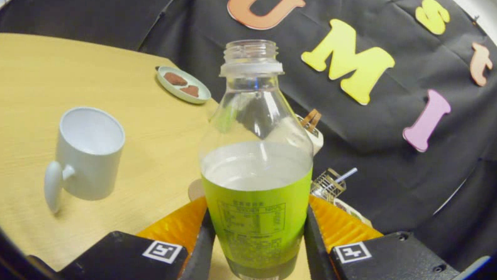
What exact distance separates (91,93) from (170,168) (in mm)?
279

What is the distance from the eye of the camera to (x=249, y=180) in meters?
0.094

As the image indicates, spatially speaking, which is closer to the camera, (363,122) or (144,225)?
(144,225)

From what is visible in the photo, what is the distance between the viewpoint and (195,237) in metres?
0.096

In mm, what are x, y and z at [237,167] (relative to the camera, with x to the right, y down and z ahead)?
(-5, 15, 96)

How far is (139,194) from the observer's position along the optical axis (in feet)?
0.862

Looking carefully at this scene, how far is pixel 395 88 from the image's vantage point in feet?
2.080

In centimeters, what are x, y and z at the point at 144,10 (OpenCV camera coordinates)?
(-55.9, -72.8, 72.1)

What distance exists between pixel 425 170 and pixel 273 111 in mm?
927

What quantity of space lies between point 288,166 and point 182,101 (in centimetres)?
61.1

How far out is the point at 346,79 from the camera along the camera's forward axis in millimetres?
693

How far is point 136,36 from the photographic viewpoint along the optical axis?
0.830 metres

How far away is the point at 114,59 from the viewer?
54.9 centimetres

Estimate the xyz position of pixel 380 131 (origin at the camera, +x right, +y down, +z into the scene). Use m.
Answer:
(0.516, -0.021, 0.677)

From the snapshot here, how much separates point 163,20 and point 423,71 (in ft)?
4.311

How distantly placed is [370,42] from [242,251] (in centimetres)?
89.8

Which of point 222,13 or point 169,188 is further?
point 222,13

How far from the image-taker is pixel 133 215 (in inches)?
8.97

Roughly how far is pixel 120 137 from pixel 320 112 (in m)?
0.697

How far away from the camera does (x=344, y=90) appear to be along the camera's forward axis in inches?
27.65

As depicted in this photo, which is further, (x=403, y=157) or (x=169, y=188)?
(x=403, y=157)

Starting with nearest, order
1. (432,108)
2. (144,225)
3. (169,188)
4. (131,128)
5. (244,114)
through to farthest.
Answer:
(244,114) → (144,225) → (169,188) → (131,128) → (432,108)

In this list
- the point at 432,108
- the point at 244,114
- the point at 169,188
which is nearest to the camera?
the point at 244,114
